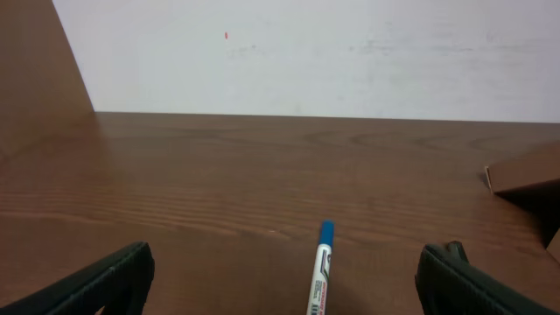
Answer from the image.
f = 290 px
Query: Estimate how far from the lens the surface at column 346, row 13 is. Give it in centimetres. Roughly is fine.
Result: approx. 52 centimetres
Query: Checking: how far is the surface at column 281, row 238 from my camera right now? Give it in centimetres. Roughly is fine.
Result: approx. 33 centimetres
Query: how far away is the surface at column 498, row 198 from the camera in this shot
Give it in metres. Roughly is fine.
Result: approx. 0.38 metres
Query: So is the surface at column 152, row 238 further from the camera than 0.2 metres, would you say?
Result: yes
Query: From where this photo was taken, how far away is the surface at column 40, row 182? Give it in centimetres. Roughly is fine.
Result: approx. 45 centimetres
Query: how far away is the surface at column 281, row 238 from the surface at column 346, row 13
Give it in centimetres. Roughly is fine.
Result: approx. 43 centimetres
